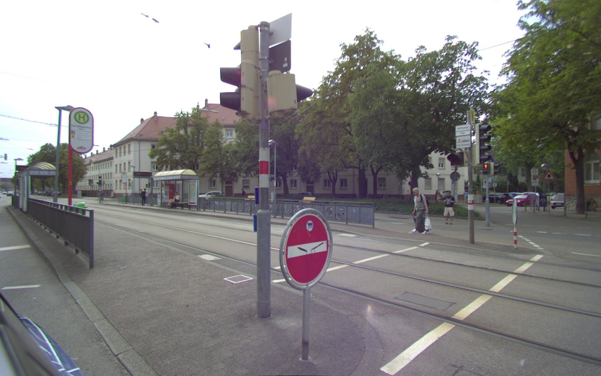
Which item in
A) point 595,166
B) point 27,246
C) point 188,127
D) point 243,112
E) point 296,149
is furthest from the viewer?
point 188,127

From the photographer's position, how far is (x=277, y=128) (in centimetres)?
3297

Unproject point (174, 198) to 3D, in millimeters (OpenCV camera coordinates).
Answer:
(-9927, 925, 25503)

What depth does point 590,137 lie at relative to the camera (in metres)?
20.0

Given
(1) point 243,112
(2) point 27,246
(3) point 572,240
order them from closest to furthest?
(1) point 243,112 → (2) point 27,246 → (3) point 572,240

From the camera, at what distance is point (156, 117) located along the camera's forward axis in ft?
195

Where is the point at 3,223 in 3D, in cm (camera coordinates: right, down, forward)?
(-1251, 152, 1336)

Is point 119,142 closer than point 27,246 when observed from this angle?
No

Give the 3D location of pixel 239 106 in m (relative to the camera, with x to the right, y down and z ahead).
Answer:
(-0.63, -0.87, 3.49)

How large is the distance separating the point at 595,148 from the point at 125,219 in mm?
28723

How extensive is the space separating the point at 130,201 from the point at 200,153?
52.3 feet

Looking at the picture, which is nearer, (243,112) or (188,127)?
(243,112)

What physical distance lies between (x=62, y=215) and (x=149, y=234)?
2656mm

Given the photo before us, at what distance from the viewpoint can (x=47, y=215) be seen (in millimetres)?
9744

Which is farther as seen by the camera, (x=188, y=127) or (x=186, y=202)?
(x=188, y=127)

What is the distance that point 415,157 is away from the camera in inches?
799

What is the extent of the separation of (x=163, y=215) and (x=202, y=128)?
36290mm

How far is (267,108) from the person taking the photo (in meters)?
3.51

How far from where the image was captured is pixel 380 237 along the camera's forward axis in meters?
9.54

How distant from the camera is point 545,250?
7.57 m

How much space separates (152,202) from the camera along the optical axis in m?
29.8

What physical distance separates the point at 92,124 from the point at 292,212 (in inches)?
377

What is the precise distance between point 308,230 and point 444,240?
4.44 meters
